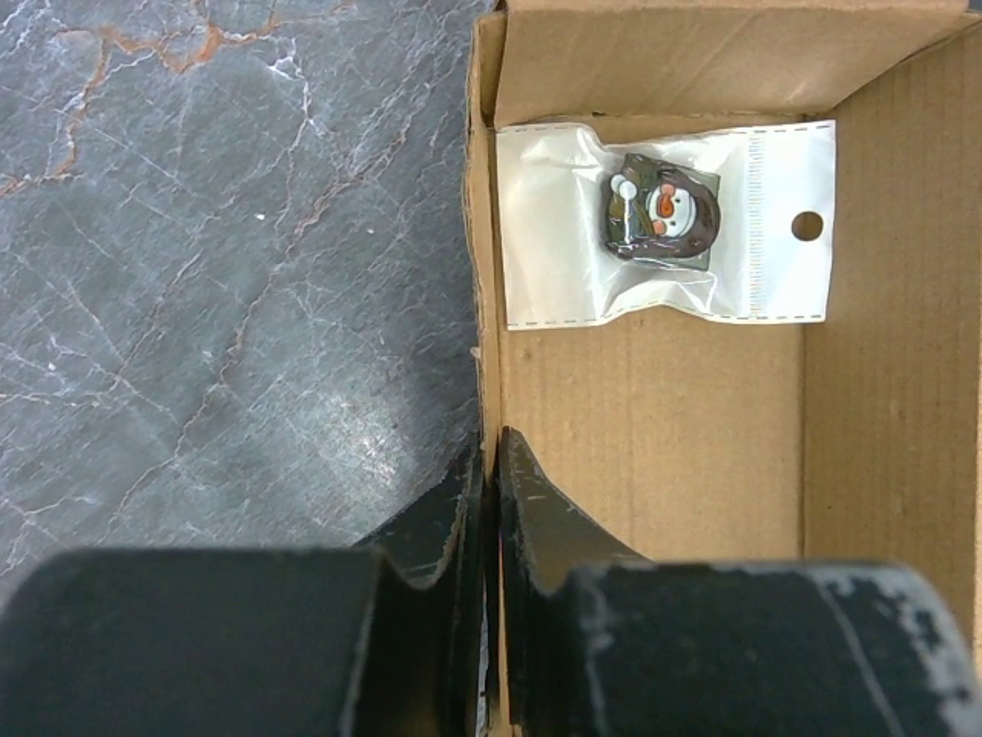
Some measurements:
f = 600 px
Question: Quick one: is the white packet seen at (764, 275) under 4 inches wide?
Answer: yes

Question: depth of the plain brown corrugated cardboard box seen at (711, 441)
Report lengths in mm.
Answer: 167 millimetres

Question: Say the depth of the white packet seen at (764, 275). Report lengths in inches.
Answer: 6.1 inches

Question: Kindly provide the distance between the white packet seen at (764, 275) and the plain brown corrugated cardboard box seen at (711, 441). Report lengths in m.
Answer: 0.047 metres

